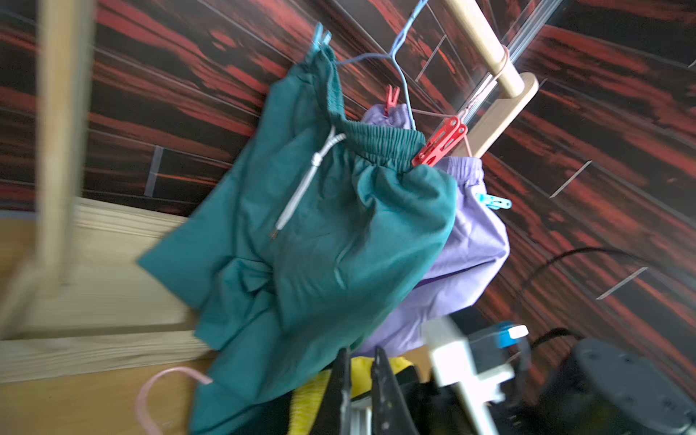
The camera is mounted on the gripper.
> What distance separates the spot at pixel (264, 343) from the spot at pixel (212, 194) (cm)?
25.0 cm
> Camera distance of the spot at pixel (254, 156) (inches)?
16.3 in
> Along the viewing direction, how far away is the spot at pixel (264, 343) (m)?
0.334 m
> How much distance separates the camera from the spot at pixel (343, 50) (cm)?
46.6 cm
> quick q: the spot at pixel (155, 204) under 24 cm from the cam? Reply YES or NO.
NO
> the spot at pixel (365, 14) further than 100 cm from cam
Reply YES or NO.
NO
